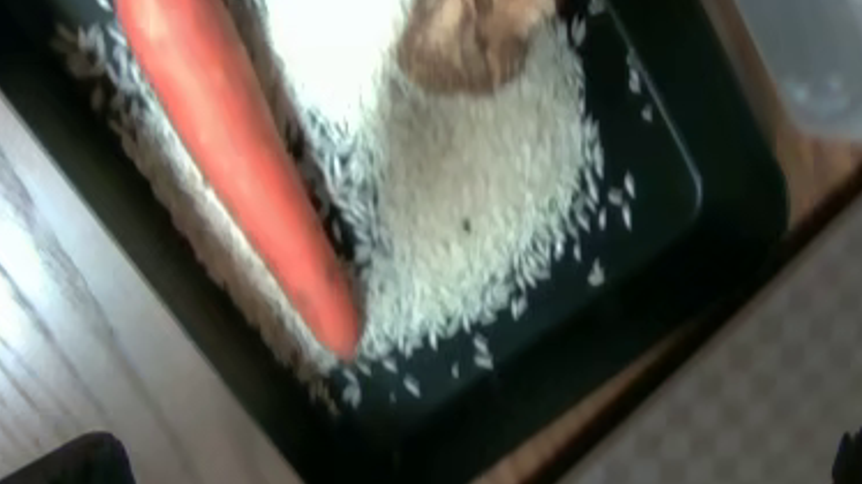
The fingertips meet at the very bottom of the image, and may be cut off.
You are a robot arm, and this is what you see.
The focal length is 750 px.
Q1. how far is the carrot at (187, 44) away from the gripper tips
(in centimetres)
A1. 16.0

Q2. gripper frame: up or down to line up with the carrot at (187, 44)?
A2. up

